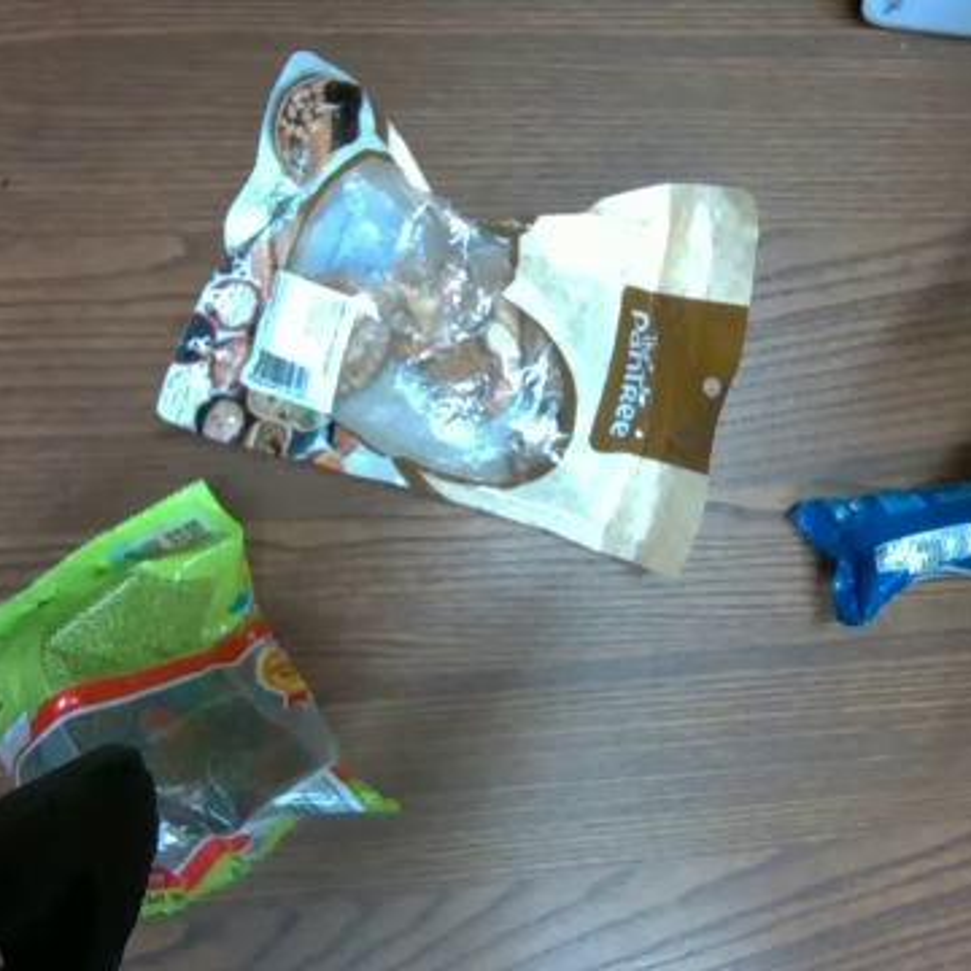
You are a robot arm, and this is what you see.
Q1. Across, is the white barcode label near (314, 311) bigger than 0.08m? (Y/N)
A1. N

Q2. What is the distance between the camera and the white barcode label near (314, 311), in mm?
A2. roughly 340mm

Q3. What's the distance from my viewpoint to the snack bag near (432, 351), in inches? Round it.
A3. roughly 14in

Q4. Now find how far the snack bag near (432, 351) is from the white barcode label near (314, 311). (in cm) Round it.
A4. roughly 5cm

